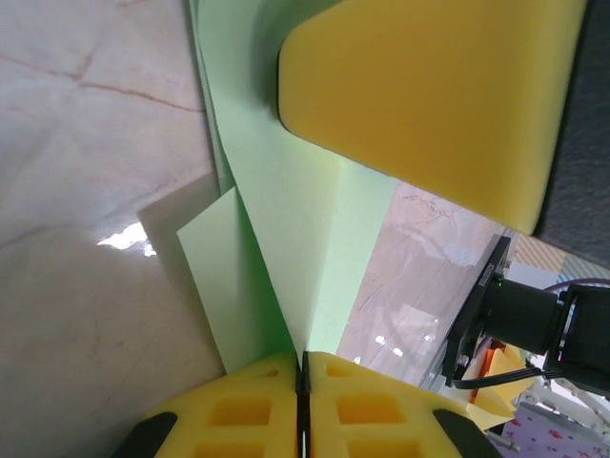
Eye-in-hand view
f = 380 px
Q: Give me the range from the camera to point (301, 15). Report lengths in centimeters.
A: 6.6 centimeters
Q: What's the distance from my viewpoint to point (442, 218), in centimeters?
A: 19.4 centimeters
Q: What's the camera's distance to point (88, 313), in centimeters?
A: 5.0 centimeters
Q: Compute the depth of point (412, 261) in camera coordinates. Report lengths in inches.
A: 6.6 inches
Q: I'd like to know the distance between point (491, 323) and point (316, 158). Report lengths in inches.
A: 14.0 inches
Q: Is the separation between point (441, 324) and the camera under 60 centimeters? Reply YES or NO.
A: YES
